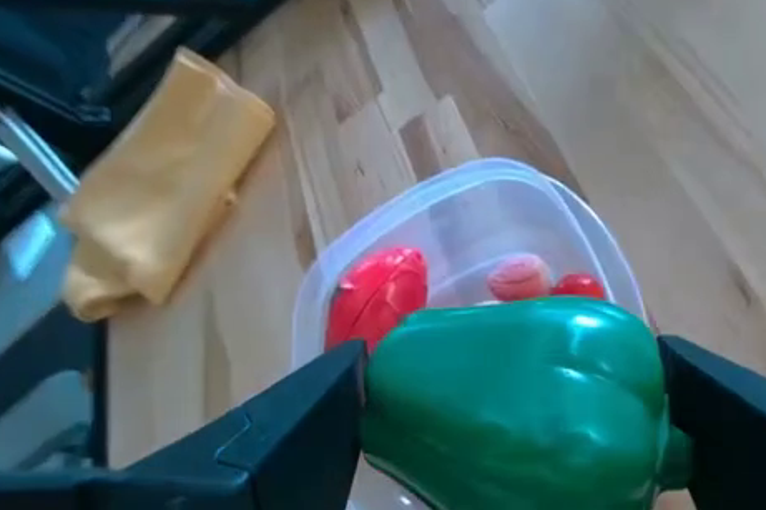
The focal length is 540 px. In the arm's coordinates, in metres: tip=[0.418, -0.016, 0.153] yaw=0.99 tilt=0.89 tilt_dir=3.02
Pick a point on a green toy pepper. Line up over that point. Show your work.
Green toy pepper: pixel (517, 402)
Going straight down, the gripper lands at: (514, 362)
Error right in the image ≈ 0.009 m
Error up in the image ≈ -0.012 m
Image right, in the arm's axes = (cos(yaw), sin(yaw)) = (cos(0.99), sin(0.99)) = (0.549, 0.836)
Image up, in the arm's axes = (-sin(yaw), cos(yaw)) = (-0.836, 0.549)
Move = error right · image right + error up · image up = 0.009 · (0.549, 0.836) + (-0.012) · (-0.836, 0.549) = (0.015, 0.001) m
Target = tip + move = (0.418, -0.016) + (0.015, 0.001) = (0.433, -0.015) m
Distance to move = √(0.015² + 0.001²) = 0.015 m
Lined up before the move (within 0.02 m)? 0.015 < 0.02, so yes
